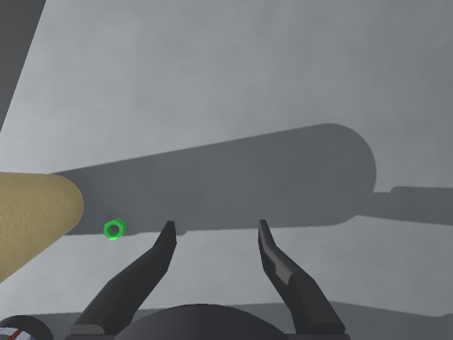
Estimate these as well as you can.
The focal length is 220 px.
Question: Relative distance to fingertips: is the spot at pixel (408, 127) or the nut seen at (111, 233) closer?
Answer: That's the nut seen at (111, 233).

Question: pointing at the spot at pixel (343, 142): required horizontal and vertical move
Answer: Approximately 4.8 inches to the right and 1.7 inches up.

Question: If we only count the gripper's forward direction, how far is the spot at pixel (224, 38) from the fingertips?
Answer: 4.0 inches forward.

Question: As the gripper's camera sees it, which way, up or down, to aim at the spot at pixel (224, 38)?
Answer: It's up.

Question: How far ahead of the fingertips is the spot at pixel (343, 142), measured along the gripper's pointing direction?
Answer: Approximately 3.4 inches.

